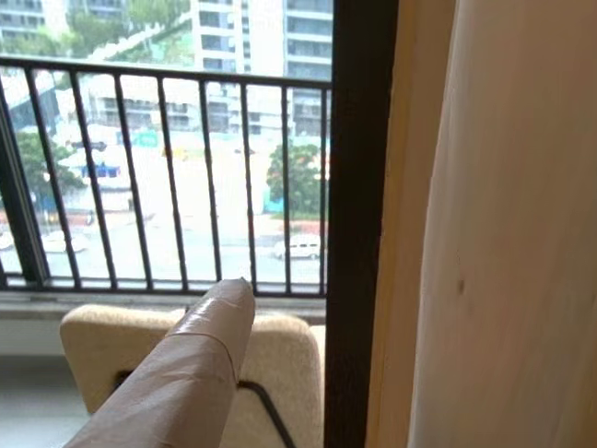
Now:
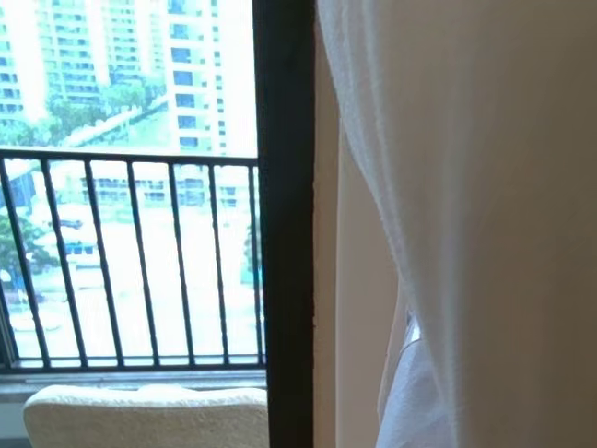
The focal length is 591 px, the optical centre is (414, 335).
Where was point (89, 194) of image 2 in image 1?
[119, 113]
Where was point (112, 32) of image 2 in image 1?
out of view
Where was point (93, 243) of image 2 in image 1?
[120, 166]
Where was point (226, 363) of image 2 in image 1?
[254, 291]
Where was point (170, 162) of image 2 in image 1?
[202, 80]
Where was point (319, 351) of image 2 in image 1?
[382, 274]
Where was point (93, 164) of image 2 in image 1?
[123, 79]
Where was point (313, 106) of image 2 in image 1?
[396, 3]
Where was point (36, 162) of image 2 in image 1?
[65, 76]
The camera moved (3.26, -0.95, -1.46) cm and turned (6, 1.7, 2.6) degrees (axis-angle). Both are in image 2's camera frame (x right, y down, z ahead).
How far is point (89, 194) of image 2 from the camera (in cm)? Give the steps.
Same point in image 1: (119, 113)
Lens distortion: small
With the camera's turn undone = (119, 113) rotated by (-6, -1.7, -2.6) degrees = (98, 192)
Disparity in x = 98 − 89 = 9 px, too small to triangulate
Depth by eye ≈ 183.3 cm
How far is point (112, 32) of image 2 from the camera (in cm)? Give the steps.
Same point in image 1: out of view, so can't triangulate
Depth by eye ≈ 166.7 cm
